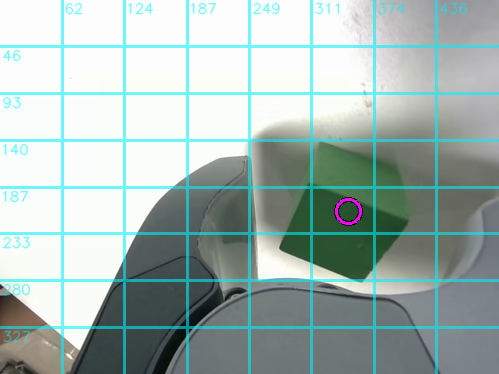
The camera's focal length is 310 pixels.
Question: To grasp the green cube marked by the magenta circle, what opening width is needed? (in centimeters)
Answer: I'd estimate 4.0 centimeters.

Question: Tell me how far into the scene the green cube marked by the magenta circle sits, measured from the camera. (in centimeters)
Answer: Its depth is about 11.7 centimeters.

